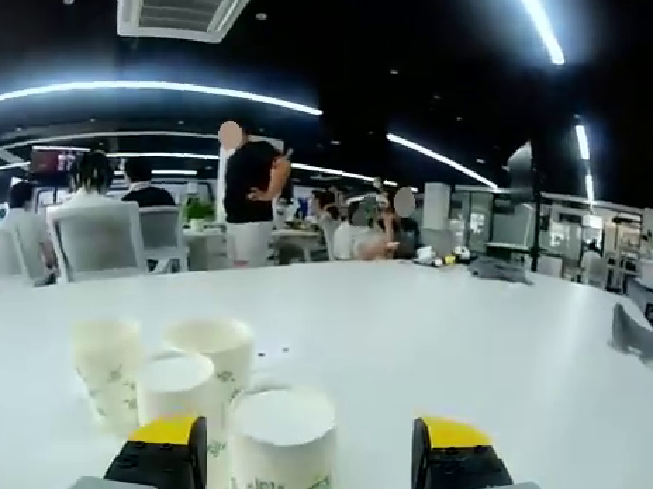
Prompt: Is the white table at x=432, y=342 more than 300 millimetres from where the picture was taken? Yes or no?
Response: Yes.

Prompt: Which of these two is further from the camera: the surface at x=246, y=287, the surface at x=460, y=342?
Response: The surface at x=246, y=287, it's more distant.

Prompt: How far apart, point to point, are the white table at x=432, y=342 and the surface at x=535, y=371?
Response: roughly 174 millimetres

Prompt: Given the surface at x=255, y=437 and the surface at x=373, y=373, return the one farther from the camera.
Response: The surface at x=373, y=373 lies farther out.

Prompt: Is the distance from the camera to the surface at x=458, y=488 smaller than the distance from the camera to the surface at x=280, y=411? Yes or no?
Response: Yes.

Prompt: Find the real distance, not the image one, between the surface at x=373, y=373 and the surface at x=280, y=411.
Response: They're about 231 millimetres apart.

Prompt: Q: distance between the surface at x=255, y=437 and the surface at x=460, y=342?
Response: About 417 millimetres apart.

